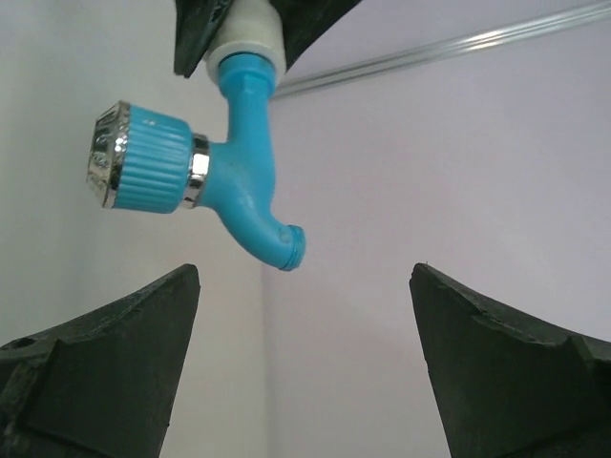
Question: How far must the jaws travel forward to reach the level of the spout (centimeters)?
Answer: 0.9 centimeters

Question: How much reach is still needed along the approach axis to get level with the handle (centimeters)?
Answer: 2.0 centimeters

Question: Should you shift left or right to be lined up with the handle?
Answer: Left

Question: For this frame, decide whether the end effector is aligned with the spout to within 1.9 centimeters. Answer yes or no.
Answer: Yes

